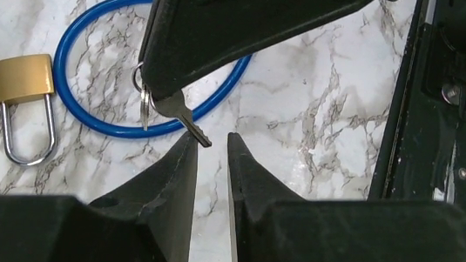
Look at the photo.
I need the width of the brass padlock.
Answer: around 47 mm
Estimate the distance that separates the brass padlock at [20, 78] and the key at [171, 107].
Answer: around 282 mm
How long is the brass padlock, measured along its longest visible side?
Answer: around 111 mm
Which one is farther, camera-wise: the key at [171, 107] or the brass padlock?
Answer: the brass padlock
